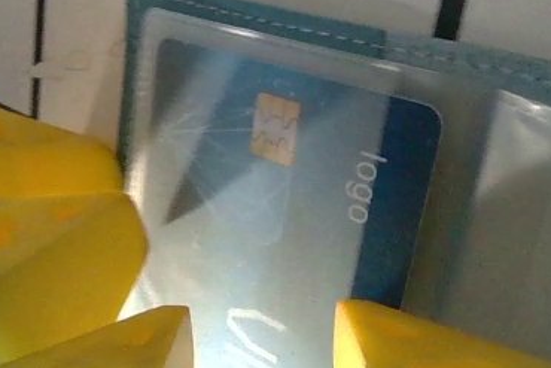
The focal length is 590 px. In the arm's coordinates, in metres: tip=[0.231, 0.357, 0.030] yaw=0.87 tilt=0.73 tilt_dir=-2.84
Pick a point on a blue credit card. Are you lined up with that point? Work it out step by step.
Blue credit card: pixel (279, 201)
Where the gripper would land if lowered straight down: (294, 314)
Gap right in the image ≈ -0.003 m
Gap up in the image ≈ 0.020 m
Image right, in the arm's axes = (cos(yaw), sin(yaw)) = (cos(0.87), sin(0.87)) = (0.645, 0.764)
Image up, in the arm's axes = (-sin(yaw), cos(yaw)) = (-0.764, 0.645)
Move = gap right * image right + gap up * image up = -0.003 * (0.645, 0.764) + 0.020 * (-0.764, 0.645) = (-0.017, 0.011) m
Goal = tip + move = (0.231, 0.357) + (-0.017, 0.011) = (0.214, 0.368) m
Distance to move = sqrt((-0.017)^2 + 0.011^2) = 0.02025 m
Lined up (within 0.02 m)? 0.02025 >= 0.02, so no
